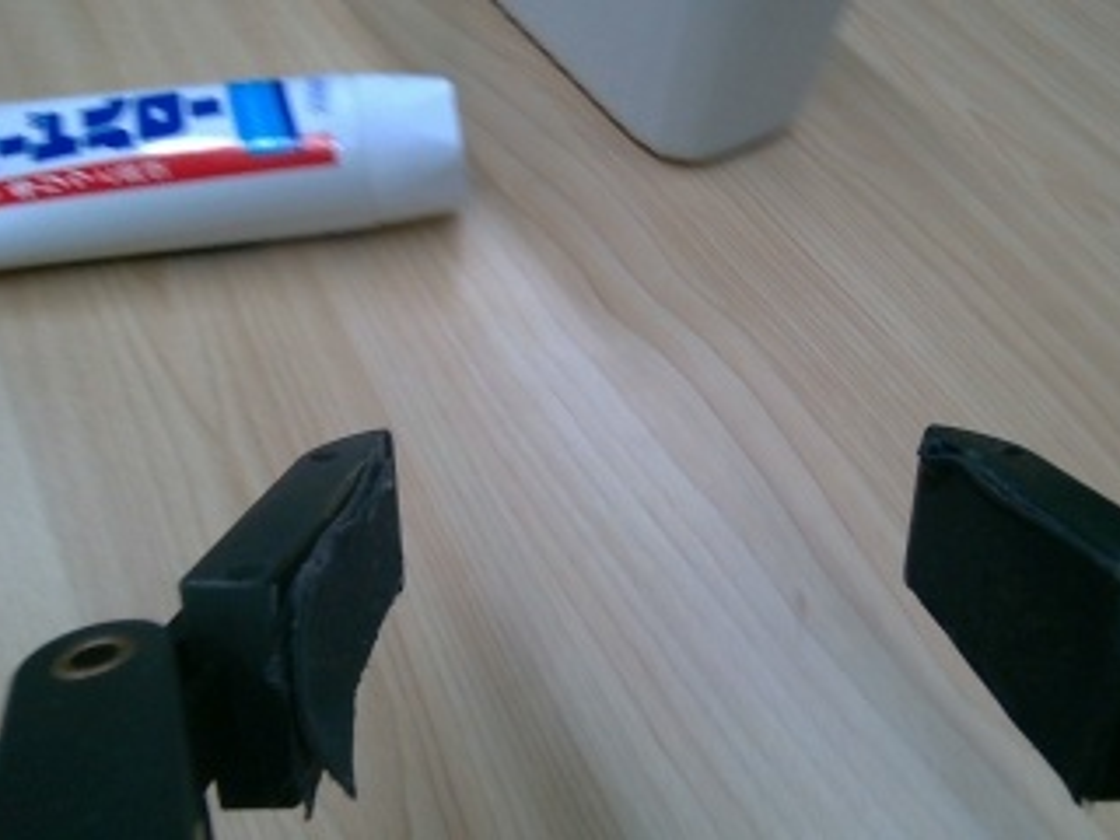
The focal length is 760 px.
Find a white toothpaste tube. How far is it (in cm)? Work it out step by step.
Pixel: (5, 183)
Edges: (142, 93), (161, 250)
Apparent size = √((161 - 142)² + (250 - 93)²) = 158 px
True size ≈ 3.9 cm
Depth = focal length × true size / apparent size = 760 × 3.9 / 158 = 18.8 cm
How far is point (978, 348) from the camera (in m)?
0.233
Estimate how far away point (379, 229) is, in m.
0.223
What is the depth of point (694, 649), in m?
0.174
